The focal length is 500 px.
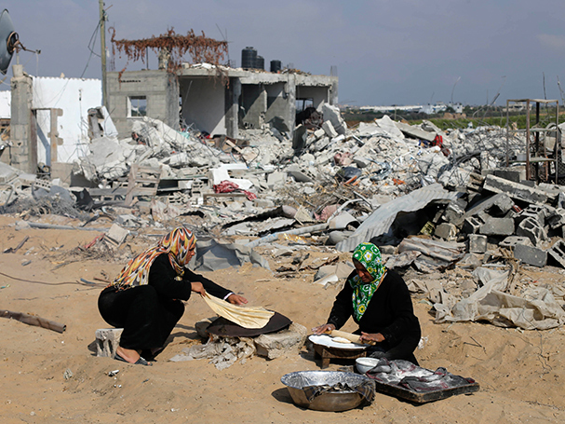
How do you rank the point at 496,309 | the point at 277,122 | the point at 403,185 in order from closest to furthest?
the point at 496,309, the point at 403,185, the point at 277,122

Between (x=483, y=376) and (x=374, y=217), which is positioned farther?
(x=374, y=217)

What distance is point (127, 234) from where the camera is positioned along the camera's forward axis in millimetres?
9032

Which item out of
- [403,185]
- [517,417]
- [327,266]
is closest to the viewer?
[517,417]

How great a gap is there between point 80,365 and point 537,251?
623 cm

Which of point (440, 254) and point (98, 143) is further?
point (98, 143)

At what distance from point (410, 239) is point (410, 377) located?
186 inches

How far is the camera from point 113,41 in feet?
65.5

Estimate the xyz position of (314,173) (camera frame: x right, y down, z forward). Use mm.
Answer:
(982, -1189, 15507)

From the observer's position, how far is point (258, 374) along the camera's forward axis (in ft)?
13.0

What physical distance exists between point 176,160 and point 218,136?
8.45m

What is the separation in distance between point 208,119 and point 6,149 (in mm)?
8944

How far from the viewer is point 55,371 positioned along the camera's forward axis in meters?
3.94

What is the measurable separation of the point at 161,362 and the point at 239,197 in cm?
885

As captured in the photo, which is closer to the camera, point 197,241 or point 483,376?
point 483,376

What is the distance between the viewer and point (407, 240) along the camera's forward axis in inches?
311

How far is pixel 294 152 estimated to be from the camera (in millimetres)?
19784

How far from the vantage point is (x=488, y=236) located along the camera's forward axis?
26.7 feet

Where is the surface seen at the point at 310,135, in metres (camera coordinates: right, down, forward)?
(1.10, -3.02, 19.69)

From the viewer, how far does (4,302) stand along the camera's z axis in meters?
6.15

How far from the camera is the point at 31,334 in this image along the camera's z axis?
16.5ft

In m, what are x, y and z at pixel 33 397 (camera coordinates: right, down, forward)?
(-1.68, 1.24, 3.30)

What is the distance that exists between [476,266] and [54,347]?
5.46 meters
